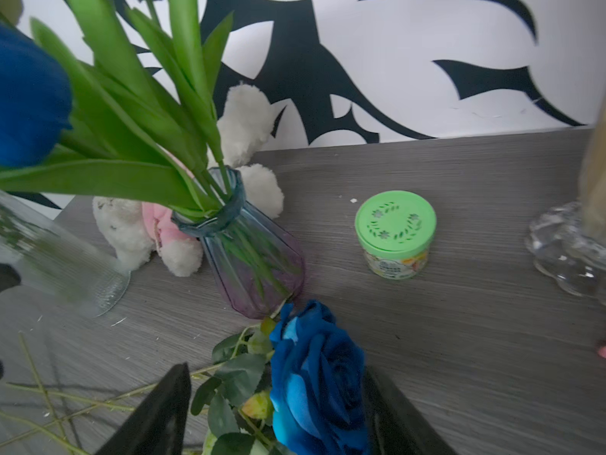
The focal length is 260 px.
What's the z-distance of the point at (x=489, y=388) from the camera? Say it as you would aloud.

twenty centimetres

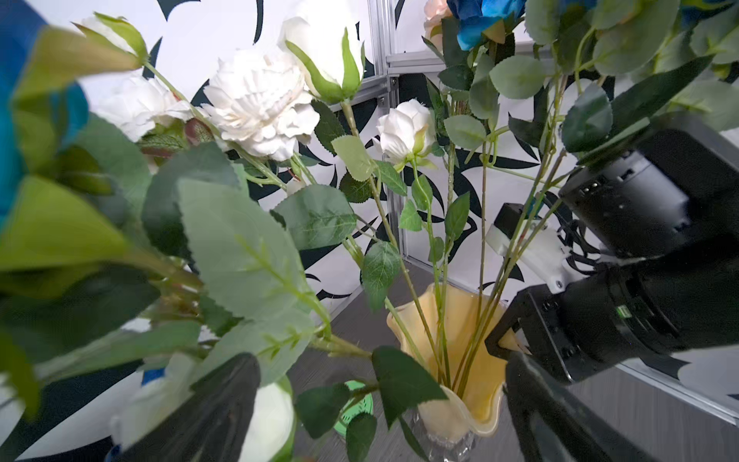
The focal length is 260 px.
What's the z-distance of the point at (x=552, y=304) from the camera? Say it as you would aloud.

twenty-one centimetres

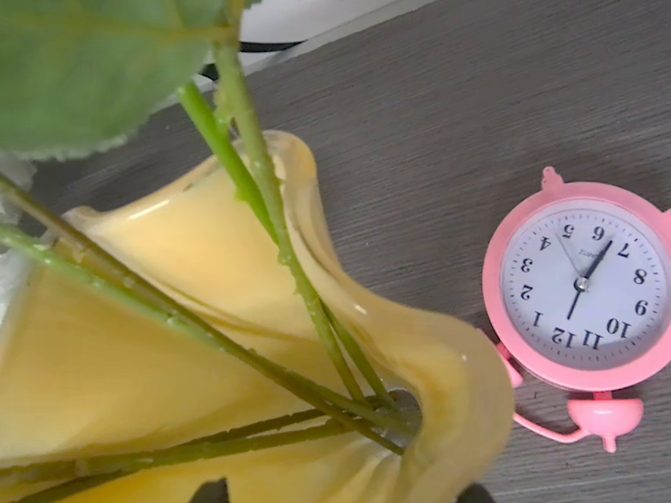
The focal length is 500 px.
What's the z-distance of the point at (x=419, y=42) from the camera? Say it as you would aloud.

thirty-eight centimetres

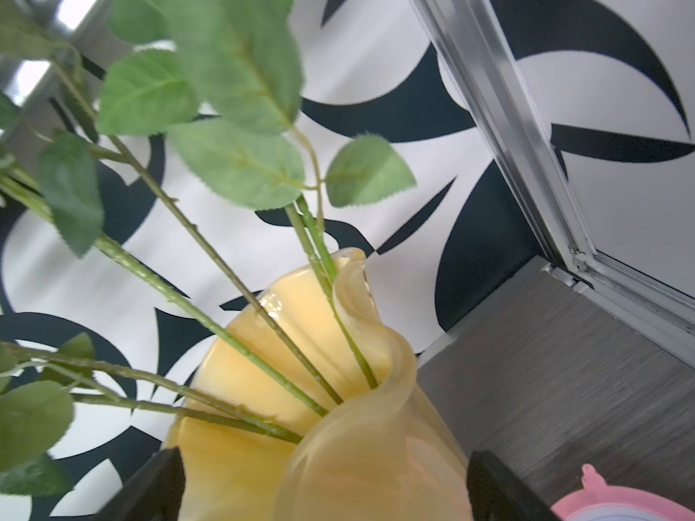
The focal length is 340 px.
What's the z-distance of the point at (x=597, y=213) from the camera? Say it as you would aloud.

thirty-two centimetres

